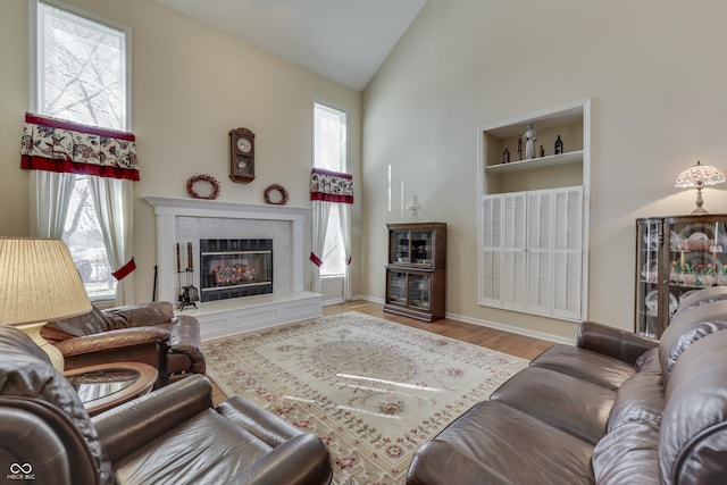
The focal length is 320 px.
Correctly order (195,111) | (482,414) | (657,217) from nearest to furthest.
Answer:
(482,414)
(657,217)
(195,111)

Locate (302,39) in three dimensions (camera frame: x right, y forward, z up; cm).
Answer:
(-92, 484, 309)

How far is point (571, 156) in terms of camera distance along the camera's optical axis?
3.64m

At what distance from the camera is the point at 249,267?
4.75 m

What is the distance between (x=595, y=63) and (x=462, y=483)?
4267mm

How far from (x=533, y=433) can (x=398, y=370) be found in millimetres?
1741

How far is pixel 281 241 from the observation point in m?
5.05

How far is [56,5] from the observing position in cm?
329

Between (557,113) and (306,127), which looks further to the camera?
(306,127)

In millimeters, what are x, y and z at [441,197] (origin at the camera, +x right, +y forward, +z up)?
(1193, 4883, 697)

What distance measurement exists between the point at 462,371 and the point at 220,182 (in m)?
3.86

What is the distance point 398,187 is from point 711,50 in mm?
3757

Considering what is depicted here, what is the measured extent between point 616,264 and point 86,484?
421 cm

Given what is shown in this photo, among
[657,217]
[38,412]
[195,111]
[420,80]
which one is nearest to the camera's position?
[38,412]

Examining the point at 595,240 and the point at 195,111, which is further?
the point at 195,111

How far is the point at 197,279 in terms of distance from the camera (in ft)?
13.8

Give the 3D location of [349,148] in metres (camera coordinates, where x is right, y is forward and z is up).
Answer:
(-0.27, 5.96, 1.76)

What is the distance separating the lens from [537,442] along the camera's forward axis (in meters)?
1.21

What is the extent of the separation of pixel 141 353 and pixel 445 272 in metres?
3.86

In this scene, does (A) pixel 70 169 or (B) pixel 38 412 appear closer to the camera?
(B) pixel 38 412

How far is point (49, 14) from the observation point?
129 inches

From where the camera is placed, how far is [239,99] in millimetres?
4605

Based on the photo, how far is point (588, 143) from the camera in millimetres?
3465
